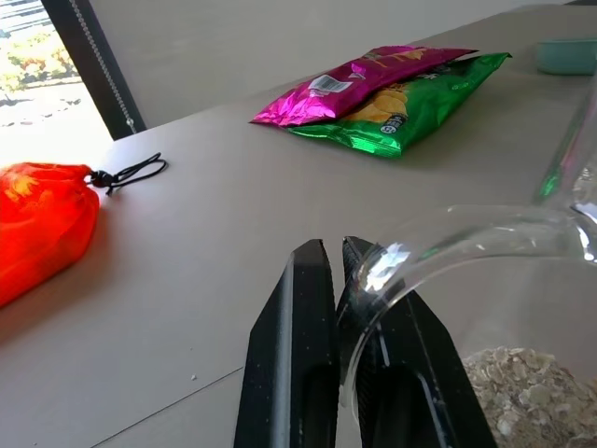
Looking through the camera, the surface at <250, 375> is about 6 cm away.
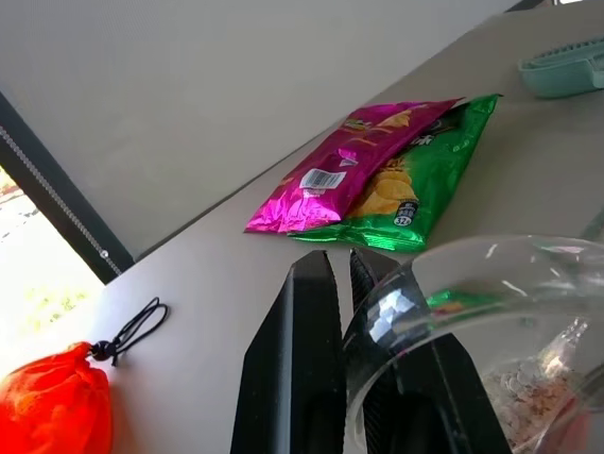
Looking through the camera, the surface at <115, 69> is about 56 cm away.
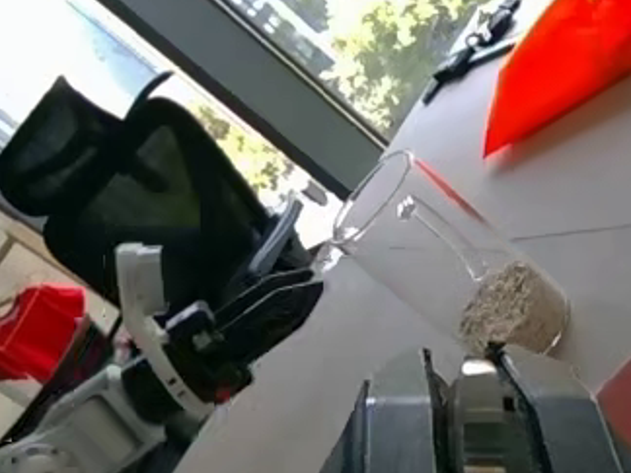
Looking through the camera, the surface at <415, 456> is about 7 cm away.
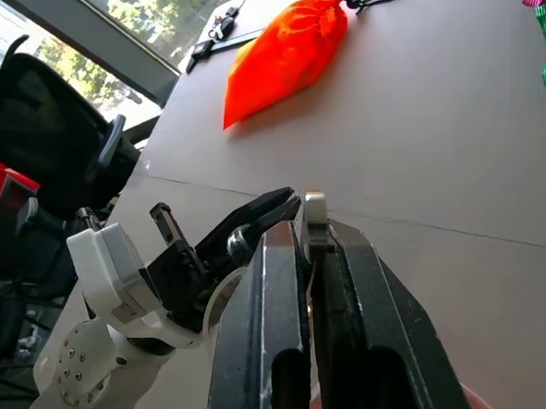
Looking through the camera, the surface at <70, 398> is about 24 cm away.
